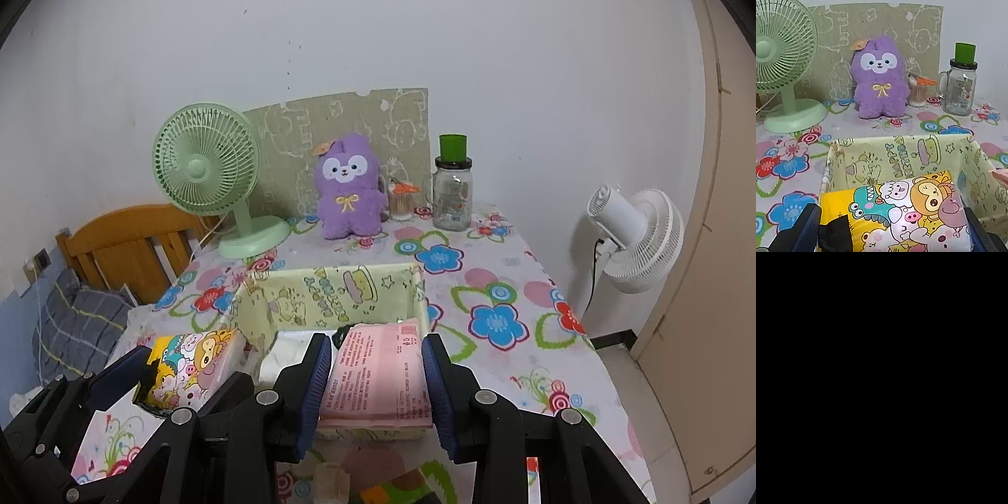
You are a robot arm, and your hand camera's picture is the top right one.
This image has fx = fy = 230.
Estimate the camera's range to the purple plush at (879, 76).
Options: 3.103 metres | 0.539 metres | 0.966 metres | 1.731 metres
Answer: 0.539 metres
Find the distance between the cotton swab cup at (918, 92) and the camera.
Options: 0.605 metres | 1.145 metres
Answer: 0.605 metres
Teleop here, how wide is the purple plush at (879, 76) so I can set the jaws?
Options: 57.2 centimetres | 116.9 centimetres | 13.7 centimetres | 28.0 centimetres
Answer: 13.7 centimetres
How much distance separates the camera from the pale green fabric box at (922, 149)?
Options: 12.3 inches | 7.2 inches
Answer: 12.3 inches
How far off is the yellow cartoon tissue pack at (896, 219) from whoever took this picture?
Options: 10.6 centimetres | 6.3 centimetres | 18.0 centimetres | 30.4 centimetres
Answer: 10.6 centimetres
